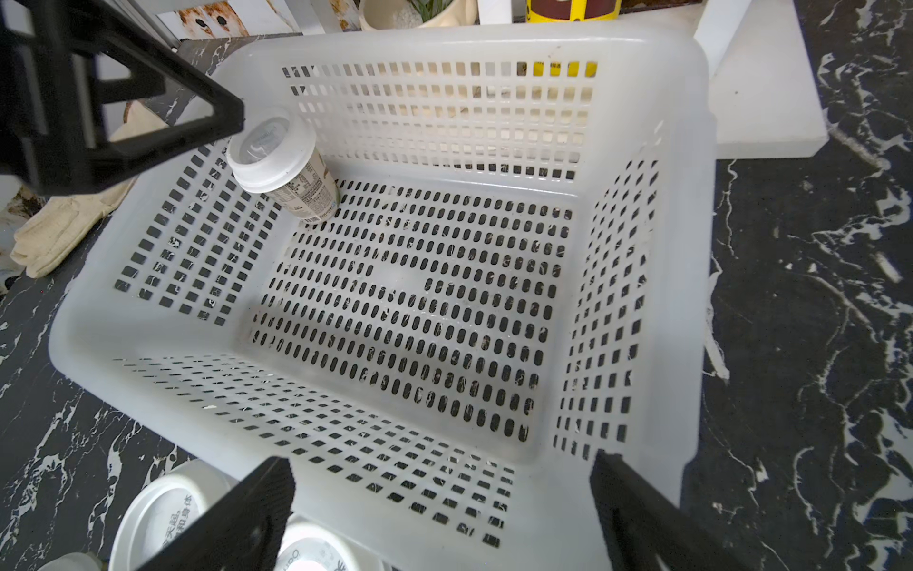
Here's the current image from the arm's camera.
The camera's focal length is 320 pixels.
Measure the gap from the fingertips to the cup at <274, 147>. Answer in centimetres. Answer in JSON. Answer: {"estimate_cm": 27.0}
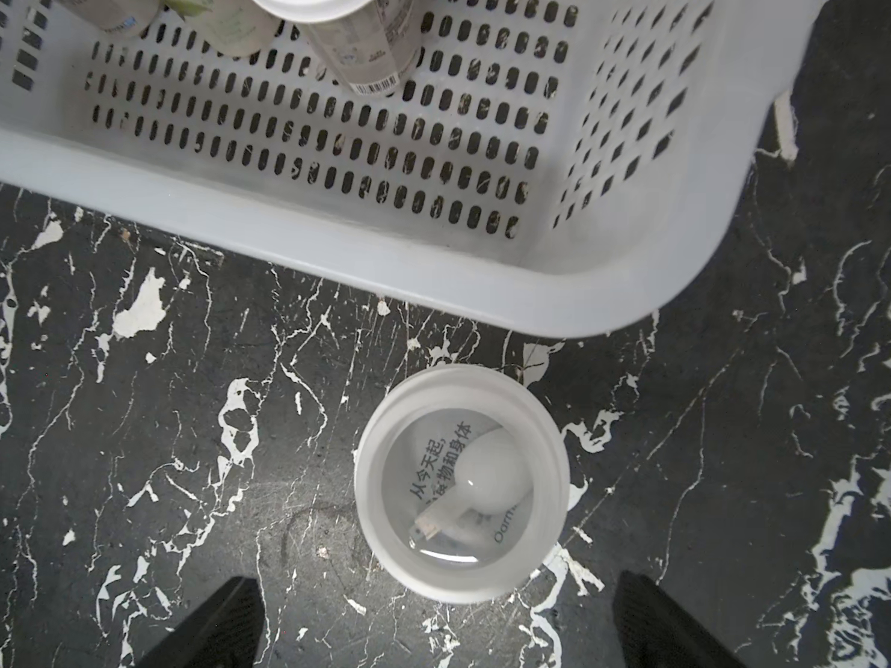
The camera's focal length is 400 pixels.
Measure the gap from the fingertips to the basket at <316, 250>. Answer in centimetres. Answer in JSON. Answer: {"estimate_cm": 8.4}
